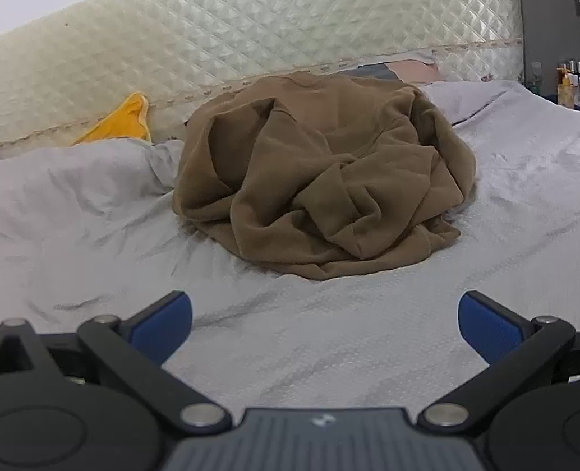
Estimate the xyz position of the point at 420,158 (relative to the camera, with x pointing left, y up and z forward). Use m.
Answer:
(-0.189, 0.111, 0.574)

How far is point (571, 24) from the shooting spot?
112.8 cm

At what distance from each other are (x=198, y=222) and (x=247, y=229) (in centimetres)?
15.5

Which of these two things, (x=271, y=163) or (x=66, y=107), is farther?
(x=66, y=107)

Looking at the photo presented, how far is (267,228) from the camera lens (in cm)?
53.7

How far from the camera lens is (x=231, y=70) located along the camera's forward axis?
109.4 centimetres

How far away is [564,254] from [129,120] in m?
1.048

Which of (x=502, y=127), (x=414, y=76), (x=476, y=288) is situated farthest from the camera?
(x=414, y=76)

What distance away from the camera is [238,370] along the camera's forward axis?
0.400 meters

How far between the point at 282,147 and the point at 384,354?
0.321m

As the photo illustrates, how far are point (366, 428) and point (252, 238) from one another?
19.34 inches

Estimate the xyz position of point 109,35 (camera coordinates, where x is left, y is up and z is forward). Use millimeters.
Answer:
(533, 557, 1013)

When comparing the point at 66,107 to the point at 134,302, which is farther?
the point at 66,107

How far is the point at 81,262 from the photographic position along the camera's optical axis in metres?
0.666

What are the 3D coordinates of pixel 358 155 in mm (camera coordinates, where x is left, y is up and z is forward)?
(-110, 129, 659)

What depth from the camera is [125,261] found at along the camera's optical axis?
2.113 ft

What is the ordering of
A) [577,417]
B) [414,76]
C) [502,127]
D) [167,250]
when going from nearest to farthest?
1. [577,417]
2. [167,250]
3. [502,127]
4. [414,76]

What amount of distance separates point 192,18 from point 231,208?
75.3cm

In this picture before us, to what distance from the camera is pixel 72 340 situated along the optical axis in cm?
8.3

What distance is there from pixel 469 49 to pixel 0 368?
135.8cm

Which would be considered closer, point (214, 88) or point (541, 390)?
point (541, 390)

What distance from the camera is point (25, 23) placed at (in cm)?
97.2

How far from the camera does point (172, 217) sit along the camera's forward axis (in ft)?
2.461
